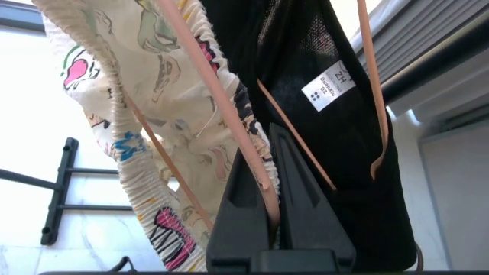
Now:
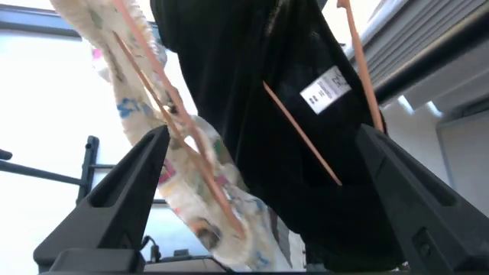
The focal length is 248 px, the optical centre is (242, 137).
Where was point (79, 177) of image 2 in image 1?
[54, 181]
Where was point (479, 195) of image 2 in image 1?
[457, 209]
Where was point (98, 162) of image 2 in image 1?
[76, 165]
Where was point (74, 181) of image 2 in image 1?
[48, 185]
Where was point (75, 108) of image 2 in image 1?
[54, 108]
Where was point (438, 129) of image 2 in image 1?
[420, 144]
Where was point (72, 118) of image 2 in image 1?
[51, 118]
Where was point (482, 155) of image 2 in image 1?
[460, 170]
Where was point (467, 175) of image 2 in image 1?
[446, 189]
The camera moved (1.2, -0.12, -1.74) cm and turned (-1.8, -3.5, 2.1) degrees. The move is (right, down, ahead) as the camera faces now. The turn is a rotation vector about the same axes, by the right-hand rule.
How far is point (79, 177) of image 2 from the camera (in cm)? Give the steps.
In image 1: (54, 181)
Lens distortion: small
With the camera's turn undone = (54, 181) rotated by (1.8, 3.5, -2.1) degrees = (79, 178)
Parallax in y = 178 - 177 = 1 px, too small to triangulate
Depth: about 95.3 cm
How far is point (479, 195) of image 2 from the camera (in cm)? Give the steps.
In image 1: (457, 209)
Lens distortion: too large to triangulate
Depth: about 105.9 cm
